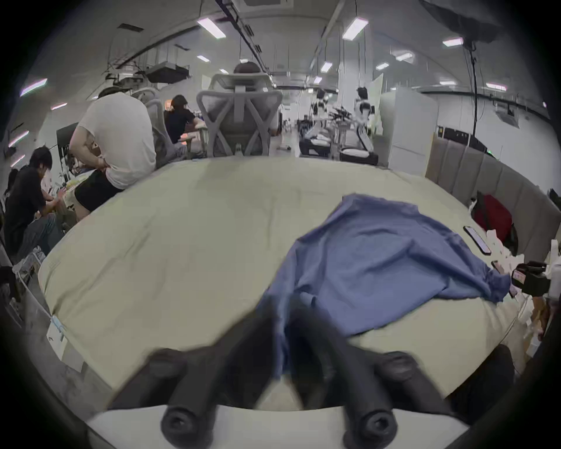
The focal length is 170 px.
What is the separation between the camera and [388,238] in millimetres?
316

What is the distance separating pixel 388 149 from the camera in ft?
8.324

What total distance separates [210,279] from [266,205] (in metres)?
0.262

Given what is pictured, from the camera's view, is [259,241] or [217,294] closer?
[217,294]

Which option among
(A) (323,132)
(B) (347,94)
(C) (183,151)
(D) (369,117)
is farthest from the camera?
(B) (347,94)

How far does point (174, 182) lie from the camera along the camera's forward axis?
0.630 meters

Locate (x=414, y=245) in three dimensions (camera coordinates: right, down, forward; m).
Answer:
(0.281, 0.043, 0.276)

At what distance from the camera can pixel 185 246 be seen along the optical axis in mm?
299

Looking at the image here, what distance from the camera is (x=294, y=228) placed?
0.359m

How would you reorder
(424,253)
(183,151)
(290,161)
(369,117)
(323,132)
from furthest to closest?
1. (323,132)
2. (369,117)
3. (183,151)
4. (290,161)
5. (424,253)

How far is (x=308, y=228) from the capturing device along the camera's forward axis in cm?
36.2

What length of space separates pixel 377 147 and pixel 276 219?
147.59 inches

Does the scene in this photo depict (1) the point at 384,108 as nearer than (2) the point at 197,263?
No

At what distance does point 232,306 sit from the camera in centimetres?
20.4

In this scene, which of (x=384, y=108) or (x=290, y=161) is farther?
(x=384, y=108)

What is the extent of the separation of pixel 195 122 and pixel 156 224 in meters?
1.529

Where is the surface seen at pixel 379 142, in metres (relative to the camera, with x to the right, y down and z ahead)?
(2.094, -1.761, 2.863)

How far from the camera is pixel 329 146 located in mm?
3332

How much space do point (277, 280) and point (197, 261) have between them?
14.6 centimetres

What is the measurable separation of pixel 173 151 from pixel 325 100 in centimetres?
338.8

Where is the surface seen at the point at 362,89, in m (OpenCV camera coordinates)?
(1.413, -2.352, 2.022)

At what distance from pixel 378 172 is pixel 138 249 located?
3.667 ft

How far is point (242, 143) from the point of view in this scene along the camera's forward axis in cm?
101.7
